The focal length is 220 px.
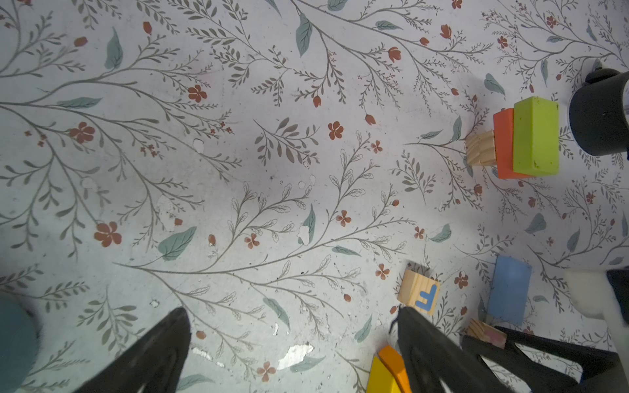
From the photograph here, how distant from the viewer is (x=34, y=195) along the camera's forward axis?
0.16 metres

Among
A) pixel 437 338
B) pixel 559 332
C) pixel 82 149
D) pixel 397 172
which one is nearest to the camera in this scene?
pixel 437 338

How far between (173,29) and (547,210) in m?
0.44

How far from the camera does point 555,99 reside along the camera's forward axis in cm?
27.8

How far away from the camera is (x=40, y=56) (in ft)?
0.56

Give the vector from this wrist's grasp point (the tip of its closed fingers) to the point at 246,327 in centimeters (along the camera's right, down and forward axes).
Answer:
(-4.2, 5.5, 9.4)

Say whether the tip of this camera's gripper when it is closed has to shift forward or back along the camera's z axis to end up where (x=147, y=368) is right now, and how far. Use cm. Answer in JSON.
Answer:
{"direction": "back", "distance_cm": 2.6}

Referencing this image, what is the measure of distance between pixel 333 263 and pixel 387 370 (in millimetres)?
94

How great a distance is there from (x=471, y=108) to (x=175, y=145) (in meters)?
0.31

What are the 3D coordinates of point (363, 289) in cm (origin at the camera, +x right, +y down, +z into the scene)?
(6.3, 8.5, 21.2)

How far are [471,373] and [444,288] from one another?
0.21 metres

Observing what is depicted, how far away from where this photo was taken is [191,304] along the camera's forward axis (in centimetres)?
18.0

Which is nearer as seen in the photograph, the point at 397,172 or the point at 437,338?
the point at 437,338

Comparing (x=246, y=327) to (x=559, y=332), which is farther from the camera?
(x=559, y=332)

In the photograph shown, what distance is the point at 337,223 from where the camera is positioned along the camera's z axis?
0.21 meters

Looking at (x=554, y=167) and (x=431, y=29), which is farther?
(x=431, y=29)

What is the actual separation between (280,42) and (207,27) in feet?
0.21

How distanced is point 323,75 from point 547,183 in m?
0.30

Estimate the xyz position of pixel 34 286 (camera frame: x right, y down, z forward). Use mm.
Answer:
(-190, 63, 160)

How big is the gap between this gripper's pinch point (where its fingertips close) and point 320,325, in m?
0.12

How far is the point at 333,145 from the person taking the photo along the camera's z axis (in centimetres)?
21.4

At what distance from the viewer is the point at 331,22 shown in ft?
0.73

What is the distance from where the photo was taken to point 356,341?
0.679ft

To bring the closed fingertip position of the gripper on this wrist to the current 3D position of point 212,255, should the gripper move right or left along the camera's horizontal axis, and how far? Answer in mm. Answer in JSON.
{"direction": "left", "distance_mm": 70}

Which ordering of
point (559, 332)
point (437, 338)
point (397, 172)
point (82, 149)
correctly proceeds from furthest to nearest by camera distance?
point (559, 332)
point (397, 172)
point (82, 149)
point (437, 338)

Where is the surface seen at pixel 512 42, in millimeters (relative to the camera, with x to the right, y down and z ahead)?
(264, -172, 270)

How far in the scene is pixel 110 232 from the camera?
0.17 m
